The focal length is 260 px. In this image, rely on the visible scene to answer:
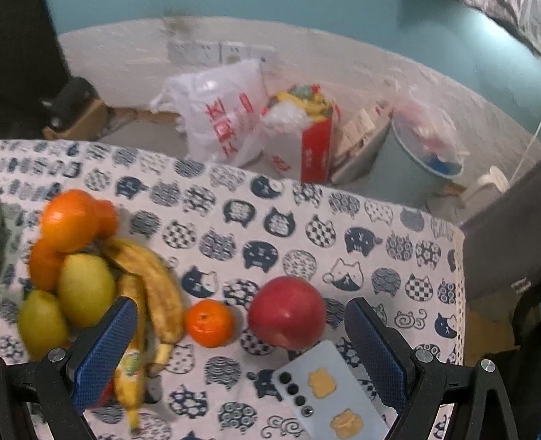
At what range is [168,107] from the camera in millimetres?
674

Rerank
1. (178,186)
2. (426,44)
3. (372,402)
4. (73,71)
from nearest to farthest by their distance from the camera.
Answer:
(372,402)
(178,186)
(426,44)
(73,71)

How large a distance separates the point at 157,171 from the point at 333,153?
558 millimetres

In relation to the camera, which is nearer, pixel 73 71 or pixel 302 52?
pixel 302 52

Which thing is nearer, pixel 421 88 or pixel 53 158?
pixel 53 158

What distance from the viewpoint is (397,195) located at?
0.669 metres

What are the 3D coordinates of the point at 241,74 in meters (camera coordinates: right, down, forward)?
(-0.070, -0.402, 0.639)

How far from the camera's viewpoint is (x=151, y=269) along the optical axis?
0.782ft

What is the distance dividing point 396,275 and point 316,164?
446mm

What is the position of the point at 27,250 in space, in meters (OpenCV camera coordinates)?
(-0.308, 0.036, 0.226)

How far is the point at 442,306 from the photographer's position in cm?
26.3

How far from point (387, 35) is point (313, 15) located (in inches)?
7.74

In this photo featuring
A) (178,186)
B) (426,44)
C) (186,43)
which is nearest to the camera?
(178,186)

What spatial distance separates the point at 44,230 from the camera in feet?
0.583

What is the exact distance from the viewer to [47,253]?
192mm

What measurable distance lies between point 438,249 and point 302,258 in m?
0.188

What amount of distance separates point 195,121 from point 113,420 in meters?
0.680

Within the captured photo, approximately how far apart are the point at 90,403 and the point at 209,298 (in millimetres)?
213

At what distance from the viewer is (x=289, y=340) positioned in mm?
206

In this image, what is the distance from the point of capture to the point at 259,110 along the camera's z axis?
69.7 cm

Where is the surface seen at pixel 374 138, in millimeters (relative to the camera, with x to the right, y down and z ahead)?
(288, -222, 656)

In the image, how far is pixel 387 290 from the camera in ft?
0.933

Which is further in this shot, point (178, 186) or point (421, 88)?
point (421, 88)
